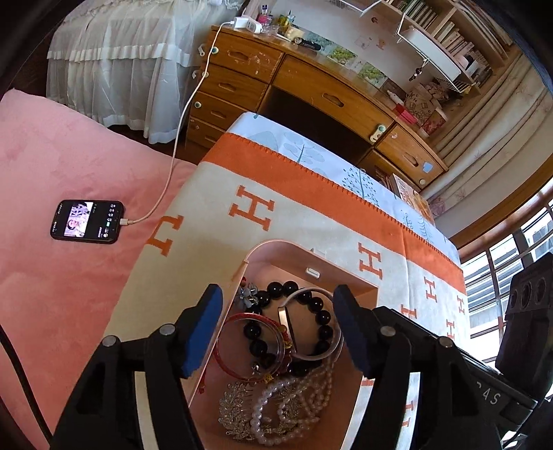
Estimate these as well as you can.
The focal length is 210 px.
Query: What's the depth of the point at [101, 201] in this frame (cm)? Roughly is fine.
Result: 28 centimetres
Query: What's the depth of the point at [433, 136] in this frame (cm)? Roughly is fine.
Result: 81 centimetres
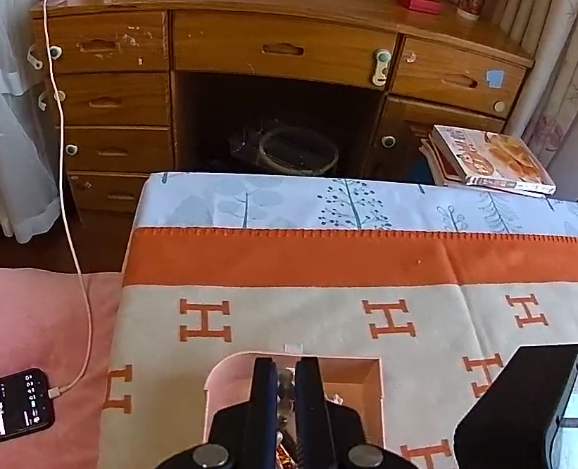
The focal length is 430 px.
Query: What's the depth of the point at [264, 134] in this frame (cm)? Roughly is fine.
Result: 132 centimetres
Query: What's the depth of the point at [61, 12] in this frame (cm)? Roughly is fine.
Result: 78 centimetres
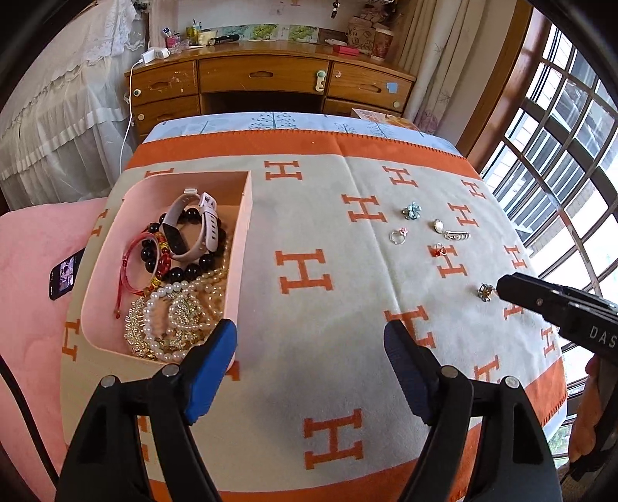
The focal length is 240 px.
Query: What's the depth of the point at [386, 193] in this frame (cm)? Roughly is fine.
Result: 29 centimetres
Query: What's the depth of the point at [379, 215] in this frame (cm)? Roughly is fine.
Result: 27 centimetres
